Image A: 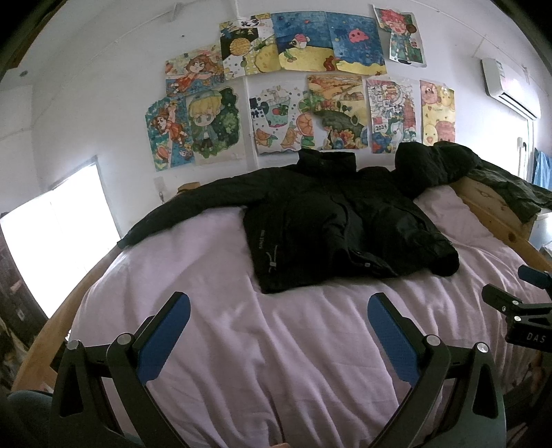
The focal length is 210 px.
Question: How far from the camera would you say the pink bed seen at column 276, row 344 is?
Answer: 159 mm

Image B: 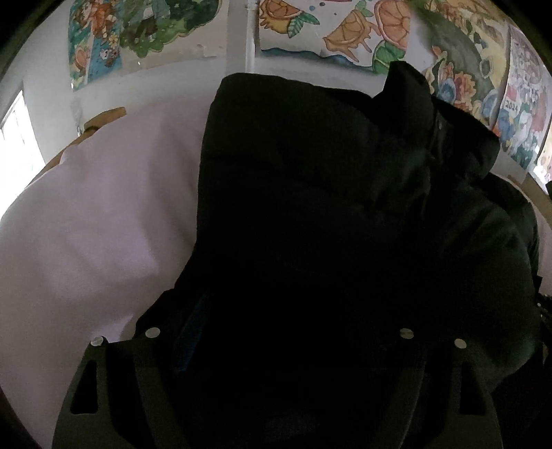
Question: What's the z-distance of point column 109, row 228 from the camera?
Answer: 101 mm

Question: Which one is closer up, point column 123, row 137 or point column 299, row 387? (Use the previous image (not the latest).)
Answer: Point column 299, row 387

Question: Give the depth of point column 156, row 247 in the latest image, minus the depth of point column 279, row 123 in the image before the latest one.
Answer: -714 mm

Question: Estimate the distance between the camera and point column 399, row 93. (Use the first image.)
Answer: 704 mm

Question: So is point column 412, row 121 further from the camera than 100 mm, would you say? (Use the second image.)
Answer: Yep

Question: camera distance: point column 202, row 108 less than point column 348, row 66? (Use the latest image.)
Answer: Yep

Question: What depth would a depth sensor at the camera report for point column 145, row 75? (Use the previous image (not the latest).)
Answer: 702 mm

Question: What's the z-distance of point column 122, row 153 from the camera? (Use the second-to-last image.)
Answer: 889 mm

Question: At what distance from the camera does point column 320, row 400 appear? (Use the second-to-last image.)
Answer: 116 mm

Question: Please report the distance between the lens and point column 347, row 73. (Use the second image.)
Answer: 267 mm

